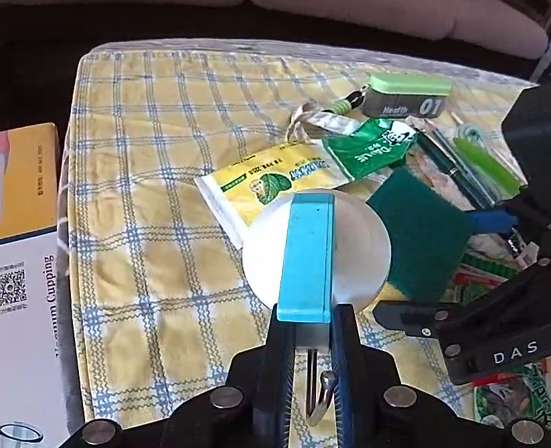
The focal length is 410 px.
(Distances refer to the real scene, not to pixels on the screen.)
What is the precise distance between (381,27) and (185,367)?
102.6cm

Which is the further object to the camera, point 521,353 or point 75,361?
point 75,361

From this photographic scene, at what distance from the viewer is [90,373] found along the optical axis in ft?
0.557

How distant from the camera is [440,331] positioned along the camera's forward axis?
7.25 inches

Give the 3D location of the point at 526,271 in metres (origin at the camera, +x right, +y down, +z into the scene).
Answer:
(0.127, 0.025, 0.181)

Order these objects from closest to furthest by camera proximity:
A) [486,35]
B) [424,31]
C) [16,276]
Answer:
[16,276] < [424,31] < [486,35]

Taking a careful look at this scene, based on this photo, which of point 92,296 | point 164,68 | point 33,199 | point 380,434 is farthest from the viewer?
point 164,68

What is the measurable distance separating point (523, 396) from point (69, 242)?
11.11 inches

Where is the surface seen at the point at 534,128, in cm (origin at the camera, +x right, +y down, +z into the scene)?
(10.1, -3.7, 13.5)

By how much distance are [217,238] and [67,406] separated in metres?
0.130

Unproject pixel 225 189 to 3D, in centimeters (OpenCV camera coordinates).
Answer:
(-3.2, -2.2, 26.4)

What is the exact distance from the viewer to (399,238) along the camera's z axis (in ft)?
0.786

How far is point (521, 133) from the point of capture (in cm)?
14.0

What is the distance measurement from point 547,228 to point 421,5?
3.301 ft

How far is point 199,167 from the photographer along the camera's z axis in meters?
0.270

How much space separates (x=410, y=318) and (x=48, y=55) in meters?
0.906

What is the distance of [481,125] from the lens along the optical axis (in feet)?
1.410

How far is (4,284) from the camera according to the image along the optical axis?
23.0 centimetres

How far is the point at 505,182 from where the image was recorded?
1.116ft

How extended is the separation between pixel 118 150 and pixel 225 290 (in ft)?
0.429

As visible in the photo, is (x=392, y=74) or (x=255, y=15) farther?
(x=255, y=15)

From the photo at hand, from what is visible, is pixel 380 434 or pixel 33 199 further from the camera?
pixel 33 199

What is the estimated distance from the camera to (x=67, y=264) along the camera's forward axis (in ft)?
0.679
